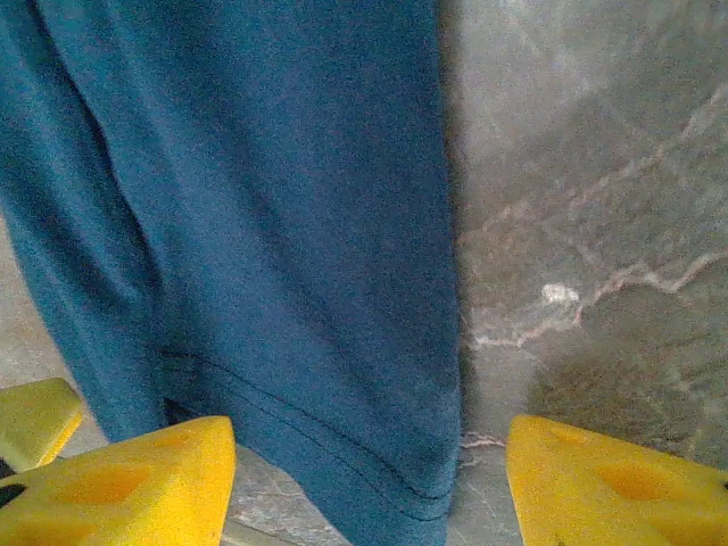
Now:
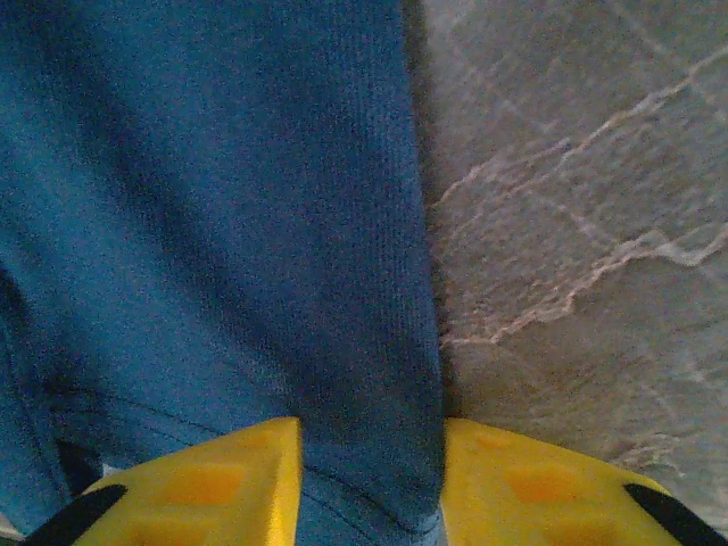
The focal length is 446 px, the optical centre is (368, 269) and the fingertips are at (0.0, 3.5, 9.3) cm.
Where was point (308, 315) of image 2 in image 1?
[364, 310]
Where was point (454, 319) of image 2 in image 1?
[489, 323]
